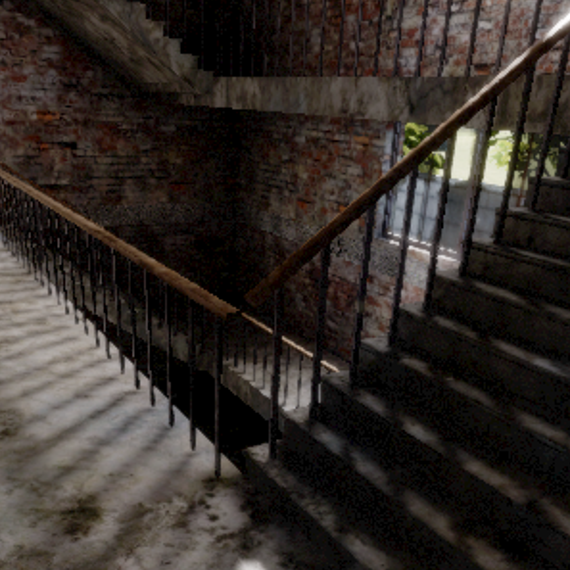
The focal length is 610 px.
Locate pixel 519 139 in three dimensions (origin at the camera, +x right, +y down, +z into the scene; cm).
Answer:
(105, -62, 293)

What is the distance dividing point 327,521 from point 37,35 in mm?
8527

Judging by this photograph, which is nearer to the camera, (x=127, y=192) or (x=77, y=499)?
(x=77, y=499)

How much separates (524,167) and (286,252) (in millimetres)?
21295

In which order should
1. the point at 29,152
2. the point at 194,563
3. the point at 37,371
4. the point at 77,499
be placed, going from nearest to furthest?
the point at 194,563 < the point at 77,499 < the point at 37,371 < the point at 29,152

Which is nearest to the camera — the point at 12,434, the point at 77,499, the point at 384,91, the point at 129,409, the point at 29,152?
the point at 77,499

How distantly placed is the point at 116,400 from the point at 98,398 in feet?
0.33

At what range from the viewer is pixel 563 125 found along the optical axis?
13.0 feet

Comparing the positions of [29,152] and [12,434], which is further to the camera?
[29,152]

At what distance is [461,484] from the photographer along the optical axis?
2.12 meters

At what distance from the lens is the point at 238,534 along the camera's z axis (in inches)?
90.8

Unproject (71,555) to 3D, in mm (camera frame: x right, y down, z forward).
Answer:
(-795, 1012, 2143)

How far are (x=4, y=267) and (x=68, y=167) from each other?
12.2ft

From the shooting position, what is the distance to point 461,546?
1876mm

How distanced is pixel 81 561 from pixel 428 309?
185 cm

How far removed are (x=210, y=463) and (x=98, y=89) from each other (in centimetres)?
783

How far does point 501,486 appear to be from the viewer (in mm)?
1980

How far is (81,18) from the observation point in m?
8.13

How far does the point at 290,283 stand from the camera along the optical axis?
9.72 metres

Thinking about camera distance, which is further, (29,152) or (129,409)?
(29,152)

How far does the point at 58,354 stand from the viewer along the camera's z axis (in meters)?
4.02

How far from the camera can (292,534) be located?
2.32 metres

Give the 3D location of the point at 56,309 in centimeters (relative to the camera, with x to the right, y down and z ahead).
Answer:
(-180, 24, 490)
